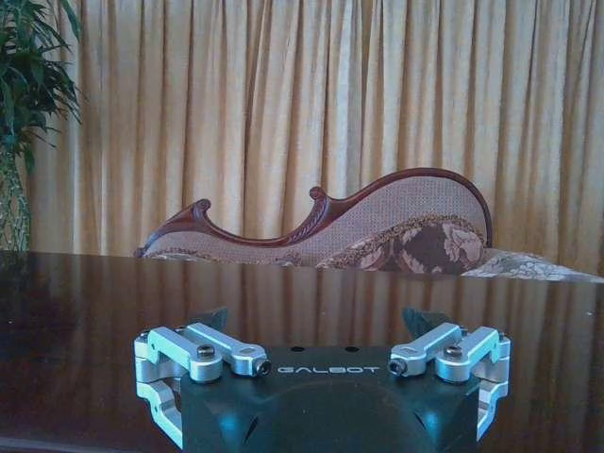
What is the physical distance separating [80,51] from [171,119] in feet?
2.419

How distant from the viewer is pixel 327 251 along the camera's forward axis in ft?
5.556

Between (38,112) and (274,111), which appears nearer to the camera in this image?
(38,112)

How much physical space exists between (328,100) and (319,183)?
0.509 meters

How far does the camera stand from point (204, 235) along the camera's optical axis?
70.85 inches

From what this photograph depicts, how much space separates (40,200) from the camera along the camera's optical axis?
245.1cm

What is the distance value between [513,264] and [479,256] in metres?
0.143

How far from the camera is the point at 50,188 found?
2440mm

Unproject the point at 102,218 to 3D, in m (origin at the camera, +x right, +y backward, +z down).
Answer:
(-1.279, -2.402, -0.070)

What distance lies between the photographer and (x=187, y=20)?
2291 millimetres

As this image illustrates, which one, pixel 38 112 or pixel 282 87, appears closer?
pixel 38 112

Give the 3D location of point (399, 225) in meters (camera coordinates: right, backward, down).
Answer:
(0.415, -1.507, -0.017)

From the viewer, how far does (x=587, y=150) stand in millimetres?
2174

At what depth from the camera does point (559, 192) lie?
2.133 m

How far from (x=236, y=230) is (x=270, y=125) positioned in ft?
2.279

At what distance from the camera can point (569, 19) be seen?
2.120 m

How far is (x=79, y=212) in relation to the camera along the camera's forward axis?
2420 millimetres

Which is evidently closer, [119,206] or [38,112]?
[38,112]

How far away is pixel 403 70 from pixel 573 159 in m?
1.145

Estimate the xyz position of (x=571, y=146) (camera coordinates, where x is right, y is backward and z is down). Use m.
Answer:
(1.625, -2.176, -0.491)

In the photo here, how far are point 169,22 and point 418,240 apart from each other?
2.039 metres
